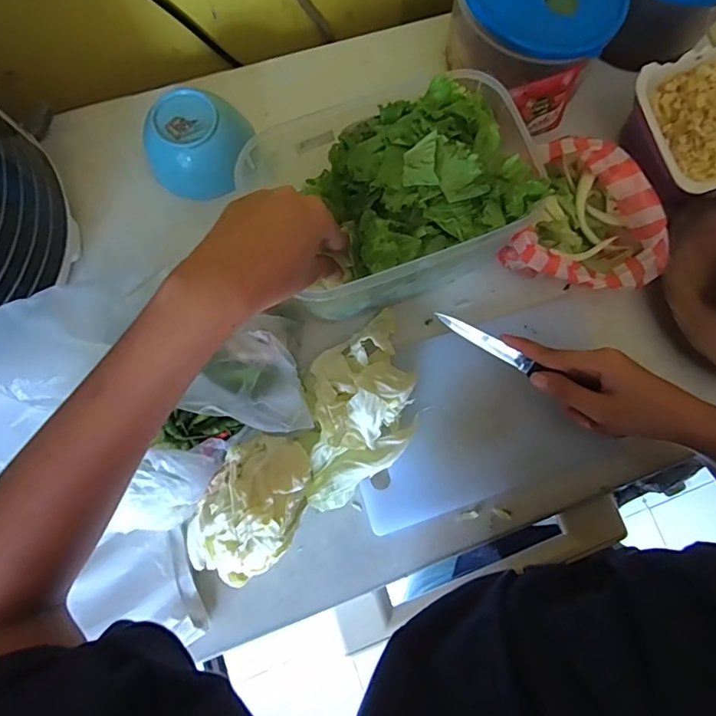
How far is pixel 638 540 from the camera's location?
135.1 centimetres

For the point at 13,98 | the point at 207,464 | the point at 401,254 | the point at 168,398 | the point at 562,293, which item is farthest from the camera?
the point at 13,98

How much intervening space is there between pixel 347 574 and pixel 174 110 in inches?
16.76

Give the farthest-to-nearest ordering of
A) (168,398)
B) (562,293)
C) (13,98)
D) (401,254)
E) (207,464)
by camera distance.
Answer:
(13,98) > (562,293) > (207,464) > (401,254) > (168,398)

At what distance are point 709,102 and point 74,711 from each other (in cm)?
60.0

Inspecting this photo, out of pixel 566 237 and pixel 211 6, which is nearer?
pixel 566 237

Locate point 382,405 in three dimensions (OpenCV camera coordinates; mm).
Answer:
(21, 38, 404)

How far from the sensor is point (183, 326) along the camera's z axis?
0.262 meters

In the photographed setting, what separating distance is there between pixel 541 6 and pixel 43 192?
0.435 m

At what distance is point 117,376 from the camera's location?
0.858 ft

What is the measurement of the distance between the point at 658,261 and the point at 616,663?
0.326 m

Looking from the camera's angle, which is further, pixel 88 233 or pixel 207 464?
pixel 88 233

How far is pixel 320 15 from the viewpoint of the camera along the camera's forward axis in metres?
0.525

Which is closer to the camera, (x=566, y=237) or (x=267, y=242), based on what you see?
(x=267, y=242)

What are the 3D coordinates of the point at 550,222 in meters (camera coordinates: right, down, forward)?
(0.170, -0.120, 0.412)

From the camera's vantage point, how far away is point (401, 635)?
1.001 ft

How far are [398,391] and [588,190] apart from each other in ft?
0.803

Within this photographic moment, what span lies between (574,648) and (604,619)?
0.026 m

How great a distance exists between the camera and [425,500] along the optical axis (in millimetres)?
429

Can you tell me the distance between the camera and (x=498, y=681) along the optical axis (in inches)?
9.56

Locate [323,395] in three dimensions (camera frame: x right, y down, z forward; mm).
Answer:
(-27, 30, 419)

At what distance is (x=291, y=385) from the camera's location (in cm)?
40.4

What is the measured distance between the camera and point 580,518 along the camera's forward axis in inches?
17.39
